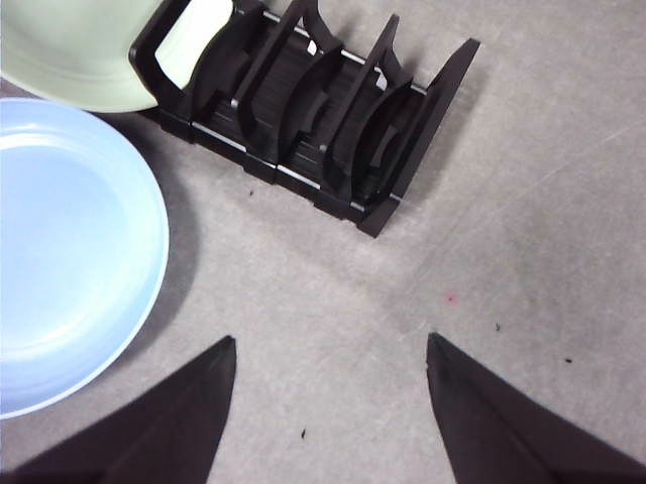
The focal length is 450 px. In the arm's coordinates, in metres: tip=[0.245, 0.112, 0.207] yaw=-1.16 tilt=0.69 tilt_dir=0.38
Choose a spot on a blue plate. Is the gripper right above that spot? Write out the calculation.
Blue plate: at (84, 246)
Going straight down, the gripper lands at: (322, 373)
Error right in the image ~ -0.156 m
Error up in the image ~ 0.078 m
Image right, in the arm's axes = (cos(yaw), sin(yaw)) = (cos(-1.16), sin(-1.16)) = (0.399, -0.917)
Image up, in the arm's axes = (-sin(yaw), cos(yaw)) = (0.917, 0.399)
Move = error right * image right + error up * image up = -0.156 * (0.399, -0.917) + 0.078 * (0.917, 0.399) = (0.009, 0.174) m
Target = tip + move = (0.245, 0.112) + (0.009, 0.174) = (0.254, 0.286) m
Distance to move = sqrt(0.009**2 + 0.174**2) = 0.174 m
Lined up (within 0.02 m)? 0.174 >= 0.02, so no
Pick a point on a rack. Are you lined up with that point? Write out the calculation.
Rack: at (333, 125)
Going straight down, the gripper lands at: (322, 373)
Error right in the image ~ 0.003 m
Error up in the image ~ 0.132 m
Image right, in the arm's axes = (cos(yaw), sin(yaw)) = (cos(-1.16), sin(-1.16)) = (0.399, -0.917)
Image up, in the arm's axes = (-sin(yaw), cos(yaw)) = (0.917, 0.399)
Move = error right * image right + error up * image up = 0.003 * (0.399, -0.917) + 0.132 * (0.917, 0.399) = (0.122, 0.050) m
Target = tip + move = (0.245, 0.112) + (0.122, 0.050) = (0.367, 0.162) m
Distance to move = sqrt(0.122**2 + 0.050**2) = 0.132 m
Lined up (within 0.02 m)? 0.132 >= 0.02, so no
